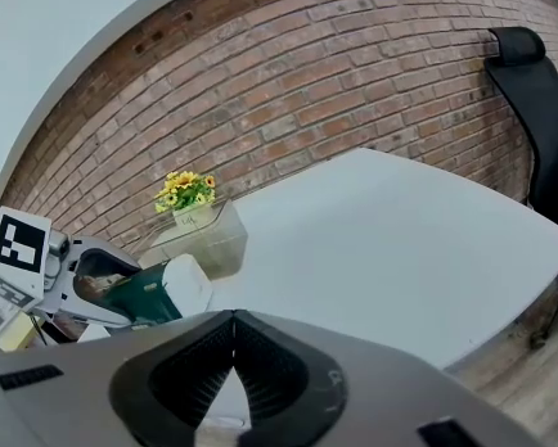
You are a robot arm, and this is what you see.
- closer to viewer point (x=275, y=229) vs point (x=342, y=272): point (x=342, y=272)
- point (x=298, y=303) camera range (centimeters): 21
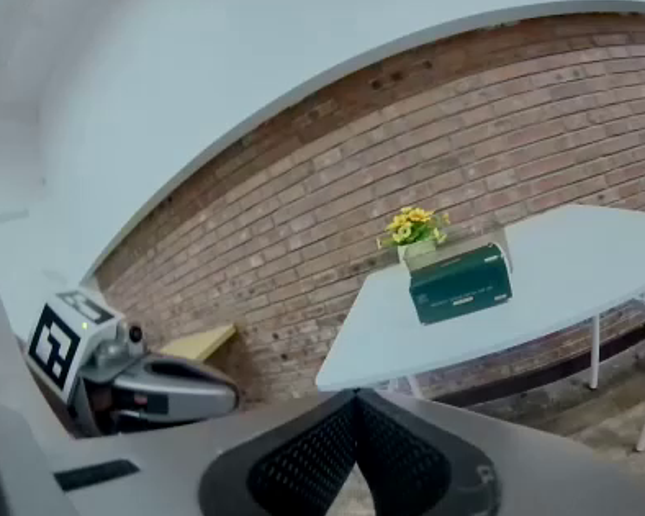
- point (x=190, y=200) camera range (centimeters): 113
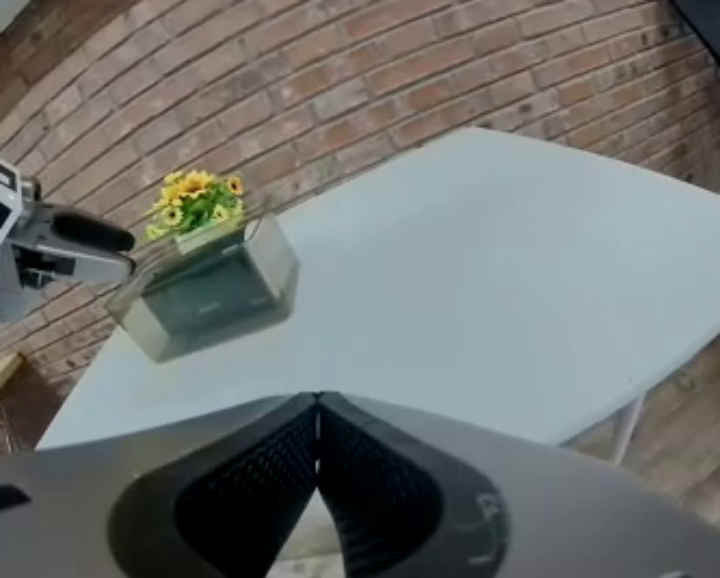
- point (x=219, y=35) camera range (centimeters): 47
